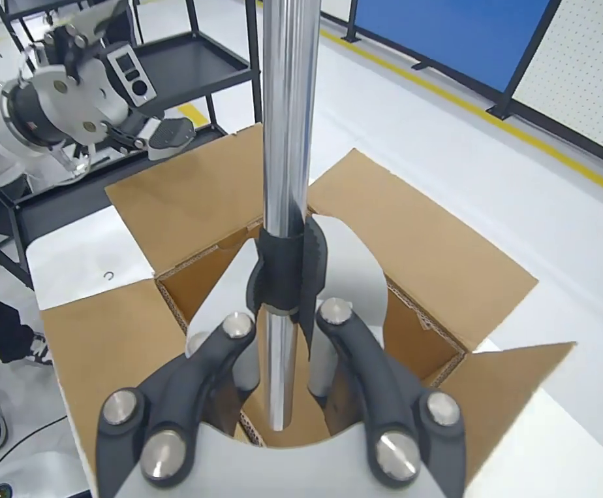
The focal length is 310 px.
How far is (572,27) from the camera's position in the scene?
1440 millimetres

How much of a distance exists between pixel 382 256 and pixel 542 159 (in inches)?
74.51

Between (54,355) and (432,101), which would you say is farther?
(432,101)

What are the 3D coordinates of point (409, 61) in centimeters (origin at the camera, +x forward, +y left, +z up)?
(234.7, -83.2, 142.8)

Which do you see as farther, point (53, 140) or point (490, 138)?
point (490, 138)

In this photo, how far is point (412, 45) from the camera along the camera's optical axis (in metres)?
2.160

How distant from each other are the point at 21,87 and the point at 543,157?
221.6 cm

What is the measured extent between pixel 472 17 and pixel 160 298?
232.0 cm

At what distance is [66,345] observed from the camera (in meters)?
0.301

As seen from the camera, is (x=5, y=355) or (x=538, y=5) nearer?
(x=5, y=355)

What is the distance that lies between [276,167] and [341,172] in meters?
0.375

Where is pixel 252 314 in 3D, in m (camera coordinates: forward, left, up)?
(0.089, 0.014, -0.020)

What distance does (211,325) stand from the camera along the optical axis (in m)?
0.085

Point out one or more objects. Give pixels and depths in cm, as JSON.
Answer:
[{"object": "open box", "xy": [408, 246], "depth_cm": 39.6}, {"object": "table", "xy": [77, 260], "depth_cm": 57.7}, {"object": "black rack", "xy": [181, 58], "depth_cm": 85.8}, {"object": "rod", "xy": [286, 78], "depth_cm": 8.5}]

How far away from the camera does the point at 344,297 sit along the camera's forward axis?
0.299ft

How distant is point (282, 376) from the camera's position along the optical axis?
0.145 m

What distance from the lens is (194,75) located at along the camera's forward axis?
793mm

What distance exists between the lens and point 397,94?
2.068 m
